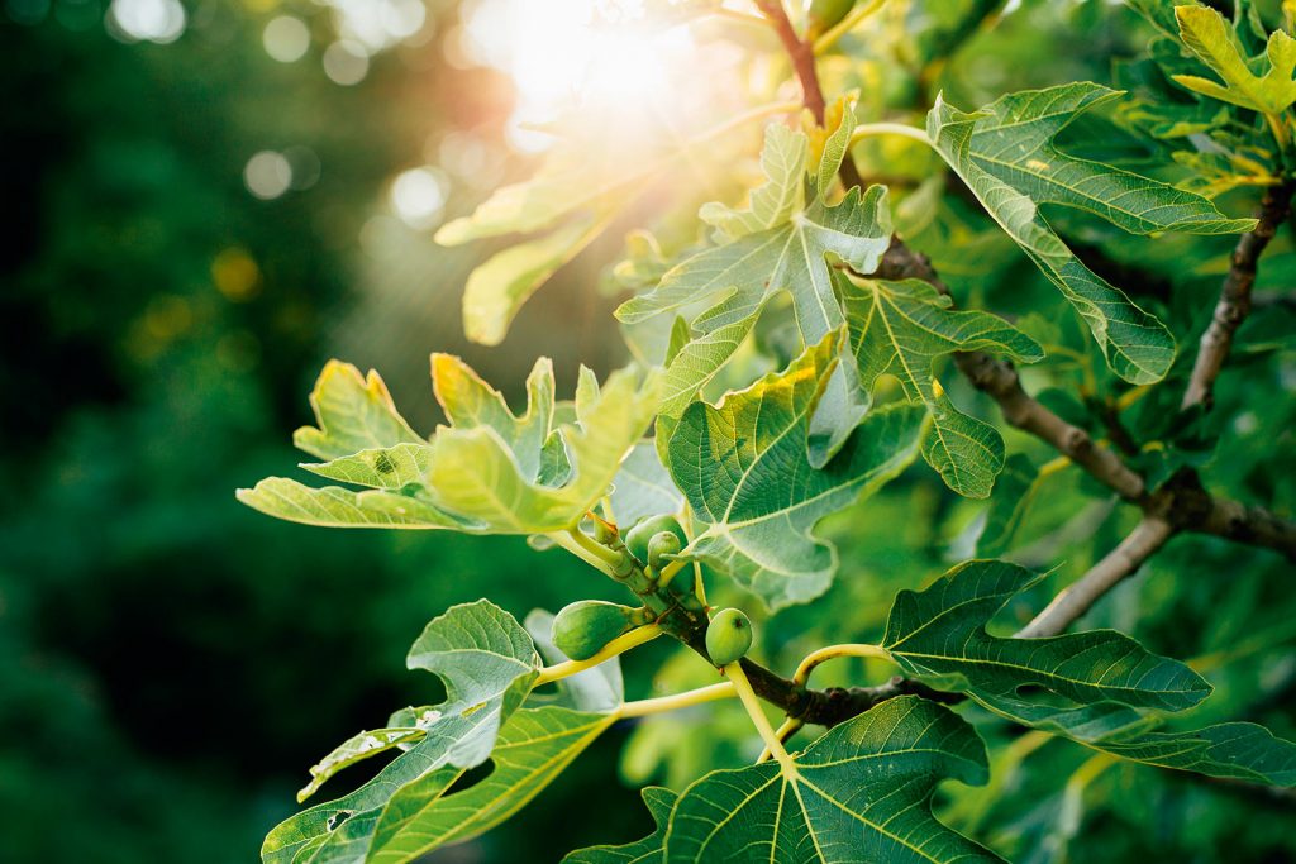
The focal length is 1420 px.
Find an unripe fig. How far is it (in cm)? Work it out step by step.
Position in the image: (591, 626)
Endpoints: (553, 639), (642, 610)
Size in pixels = √((642 − 553)² + (639 − 610)²) = 94 px
True size ≈ 3.2 cm
Depth = focal length × true size / size in pixels = 1420 × 3.2 / 94 = 48.3 cm
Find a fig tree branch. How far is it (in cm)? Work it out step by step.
Position in the image: (1099, 580)
Endpoints: (1020, 638), (1168, 523)
Size in pixels = √((1168 − 1020)² + (638 − 523)²) = 187 px
True size ≈ 7.9 cm
Depth = focal length × true size / size in pixels = 1420 × 7.9 / 187 = 60.0 cm
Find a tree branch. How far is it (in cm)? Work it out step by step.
Position in the image: (1016, 395)
Endpoints: (884, 256), (1133, 501)
Size in pixels = √((1133 − 884)² + (501 − 256)²) = 349 px
True size ≈ 15.2 cm
Depth = focal length × true size / size in pixels = 1420 × 15.2 / 349 = 61.8 cm
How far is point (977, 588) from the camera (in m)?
0.508
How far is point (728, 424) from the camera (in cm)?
48.2
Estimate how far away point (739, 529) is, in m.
0.479
